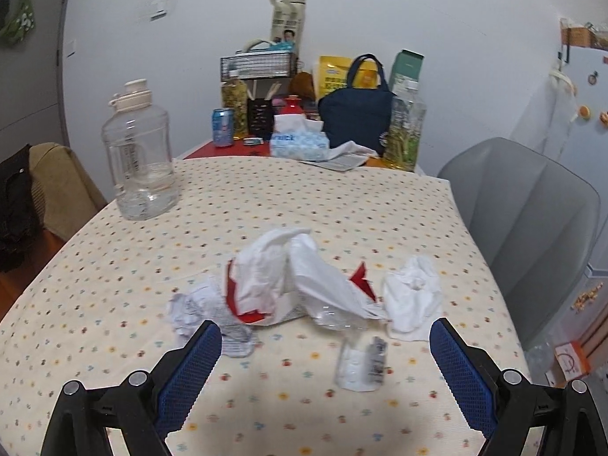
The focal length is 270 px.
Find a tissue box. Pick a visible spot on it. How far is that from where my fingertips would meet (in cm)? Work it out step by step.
Where the fingertips would meet: pixel (323, 317), depth ≈ 13.1 cm
Tissue box: pixel (310, 147), depth ≈ 59.8 cm
Forward = object depth − fingertip depth = 59.8 − 13.1 = 46.7 cm
Right of the fingertips ≈ -3.0 cm
Down from the fingertips ≈ -26.5 cm
Total distance = √(forward² + right² + down²) = √(46.7² + (-3.0)² + (-26.5)²) = 53.8 cm
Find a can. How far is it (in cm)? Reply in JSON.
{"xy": [222, 117], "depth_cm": 65.7}
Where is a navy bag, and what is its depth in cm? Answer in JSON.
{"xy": [357, 115], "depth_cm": 65.3}
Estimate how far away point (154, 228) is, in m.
0.360
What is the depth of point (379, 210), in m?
0.454
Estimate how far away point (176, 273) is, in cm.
28.9
